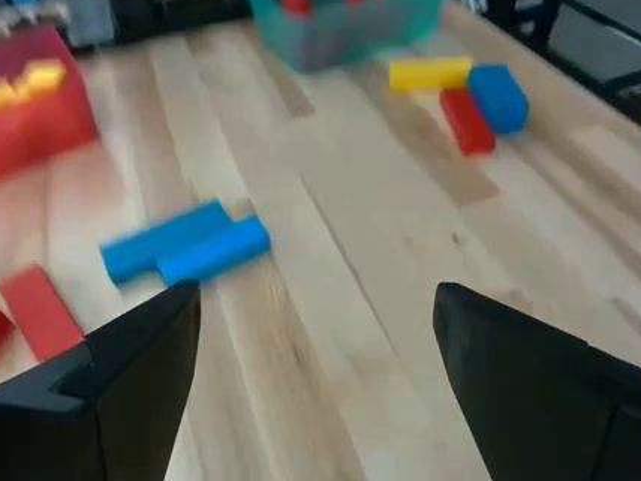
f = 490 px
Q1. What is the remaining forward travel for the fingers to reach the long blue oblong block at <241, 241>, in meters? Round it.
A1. 0.21 meters from the fingertips.

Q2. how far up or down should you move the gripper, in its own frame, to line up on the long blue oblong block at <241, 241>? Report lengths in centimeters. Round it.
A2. The gripper should go 7 centimeters down.

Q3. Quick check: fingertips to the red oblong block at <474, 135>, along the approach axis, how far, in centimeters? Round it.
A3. The red oblong block at <474, 135>: 28 centimeters.

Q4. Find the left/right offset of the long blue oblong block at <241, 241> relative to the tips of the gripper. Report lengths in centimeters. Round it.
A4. Best guess: 3 centimeters left.

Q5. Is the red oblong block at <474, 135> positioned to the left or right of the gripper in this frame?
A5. Right!

